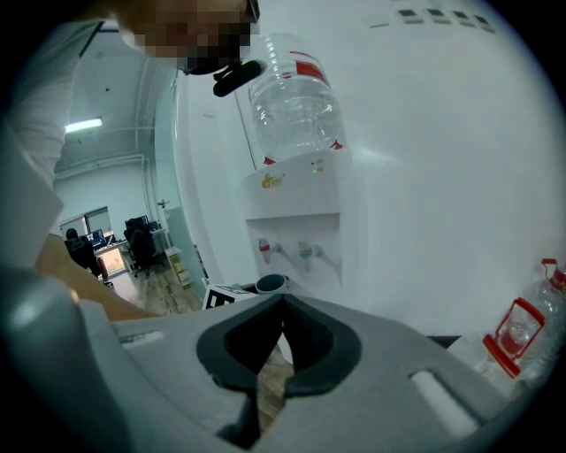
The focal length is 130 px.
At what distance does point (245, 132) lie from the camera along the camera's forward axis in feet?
1.96

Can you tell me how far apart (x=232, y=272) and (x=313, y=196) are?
800 millimetres

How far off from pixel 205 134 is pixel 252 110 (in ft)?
1.93

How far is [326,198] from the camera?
0.671 feet

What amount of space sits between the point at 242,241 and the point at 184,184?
19.66 inches

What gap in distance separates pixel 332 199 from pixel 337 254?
0.12 metres

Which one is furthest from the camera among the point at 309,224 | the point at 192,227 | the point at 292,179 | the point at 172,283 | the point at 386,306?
the point at 172,283

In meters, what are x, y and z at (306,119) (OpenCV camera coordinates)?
(0.050, -0.243, 0.252)

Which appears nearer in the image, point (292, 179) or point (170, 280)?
point (292, 179)

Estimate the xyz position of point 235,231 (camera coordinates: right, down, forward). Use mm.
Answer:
(-315, 33, 838)

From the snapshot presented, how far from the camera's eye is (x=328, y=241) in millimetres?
258

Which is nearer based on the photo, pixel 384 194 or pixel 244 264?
pixel 384 194

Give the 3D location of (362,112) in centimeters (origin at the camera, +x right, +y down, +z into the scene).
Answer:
(25.8, -37.7, 32.4)

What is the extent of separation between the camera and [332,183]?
193 millimetres

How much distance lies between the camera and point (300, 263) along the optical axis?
1.051ft

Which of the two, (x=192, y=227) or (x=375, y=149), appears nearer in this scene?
(x=375, y=149)

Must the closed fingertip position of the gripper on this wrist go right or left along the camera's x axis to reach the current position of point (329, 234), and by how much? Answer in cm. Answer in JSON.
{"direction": "right", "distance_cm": 9.5}

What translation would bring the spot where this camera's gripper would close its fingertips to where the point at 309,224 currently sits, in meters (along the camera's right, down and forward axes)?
(0.059, -0.057, 0.170)

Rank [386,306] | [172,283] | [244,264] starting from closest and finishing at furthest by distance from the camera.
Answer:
[386,306] < [244,264] < [172,283]

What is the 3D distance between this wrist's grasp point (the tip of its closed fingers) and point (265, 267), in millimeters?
313

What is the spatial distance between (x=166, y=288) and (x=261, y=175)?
125.21 inches

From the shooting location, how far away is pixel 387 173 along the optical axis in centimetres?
34.4

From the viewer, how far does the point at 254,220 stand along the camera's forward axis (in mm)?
340

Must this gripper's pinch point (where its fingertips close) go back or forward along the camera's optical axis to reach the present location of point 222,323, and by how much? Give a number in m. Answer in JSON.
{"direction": "back", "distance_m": 0.049}

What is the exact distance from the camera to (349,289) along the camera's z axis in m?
0.26

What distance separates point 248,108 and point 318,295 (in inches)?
33.79

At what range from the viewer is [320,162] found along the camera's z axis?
0.635ft
